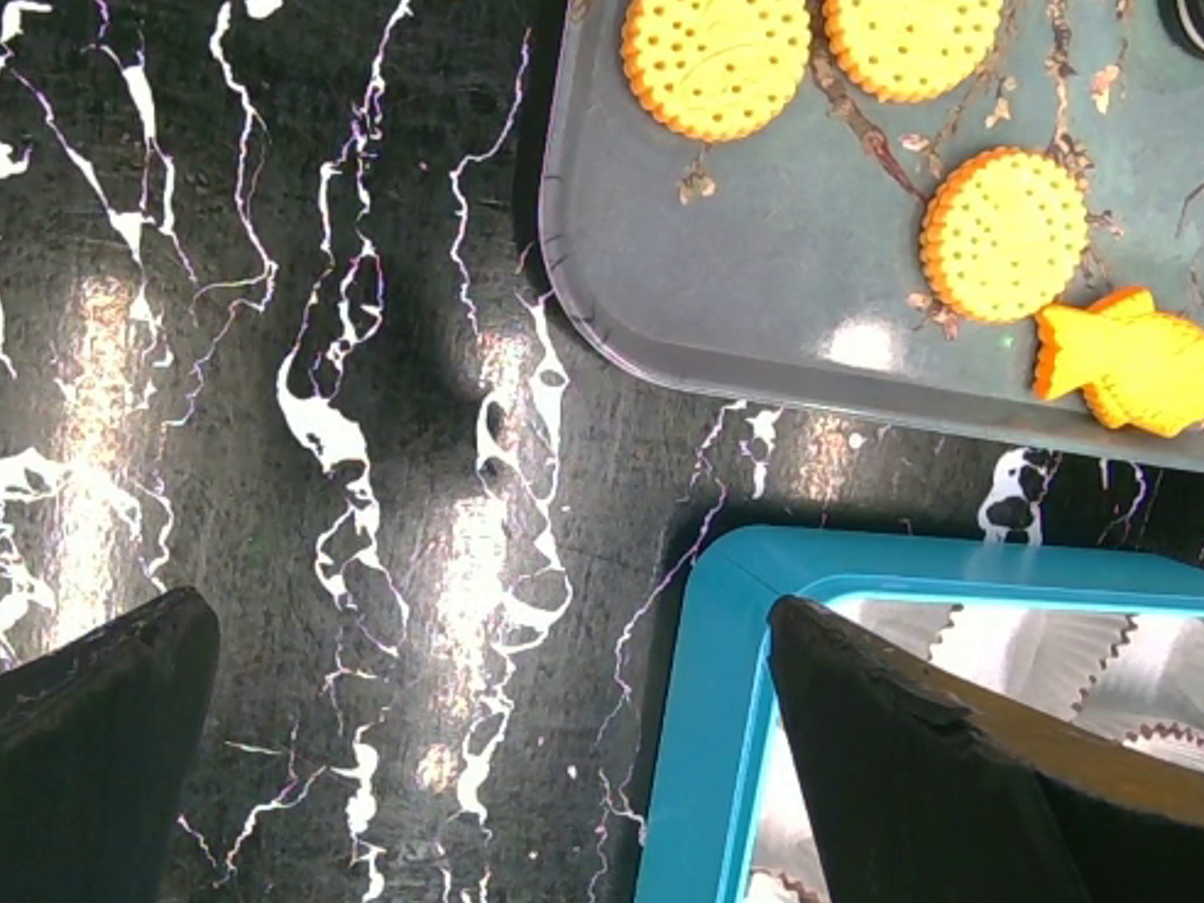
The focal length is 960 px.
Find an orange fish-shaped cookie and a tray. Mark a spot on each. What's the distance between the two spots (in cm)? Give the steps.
Orange fish-shaped cookie: at (1146, 365), depth ≈ 27.7 cm
Tray: at (747, 267), depth ≈ 26.5 cm
Offset in the image plane ≈ 12.3 cm
Depth offset = 27.7 − 26.5 = 1.2 cm
Distance = √(offset in the image plane² + depth offset²) = √(12.3² + 1.2²) = 12.4 cm
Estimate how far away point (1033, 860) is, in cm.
7.7
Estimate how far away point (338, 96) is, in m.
0.240
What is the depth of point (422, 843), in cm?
28.9
